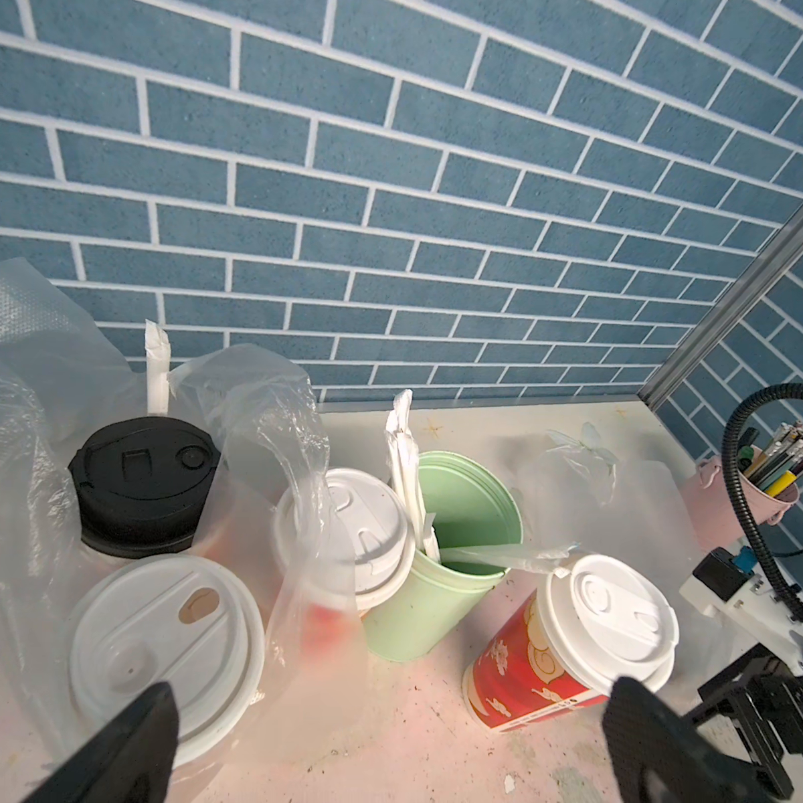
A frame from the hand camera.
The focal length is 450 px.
Going to the black-lid cup at (143,480) and then back again, does the gripper move leftward first, in the camera's view?
yes
Moving the black-lid cup at (143,480) the least distance sideways to touch a side border, which border, left or right, would it touch?
left
